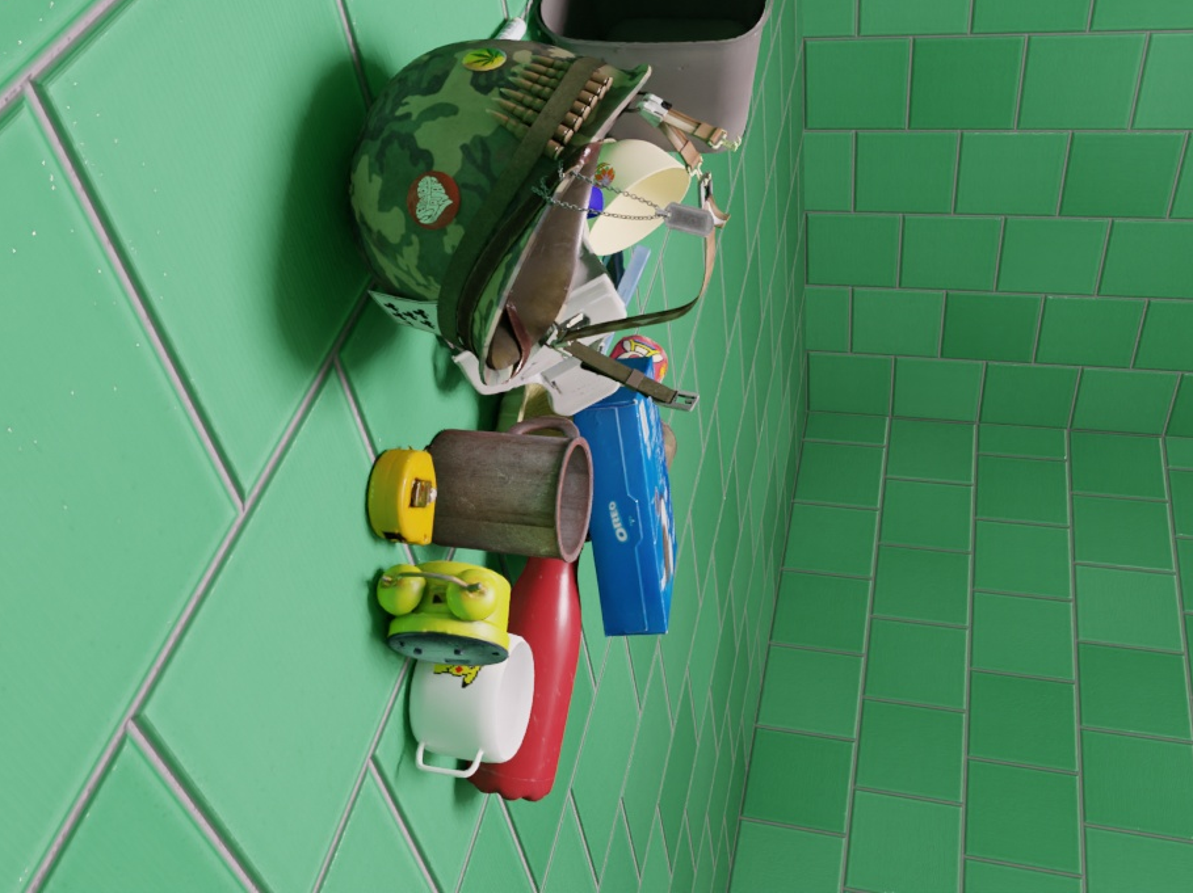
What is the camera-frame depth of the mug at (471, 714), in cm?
87.5
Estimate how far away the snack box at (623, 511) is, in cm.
105.8
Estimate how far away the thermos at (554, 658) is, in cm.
98.1
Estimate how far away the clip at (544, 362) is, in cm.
87.5
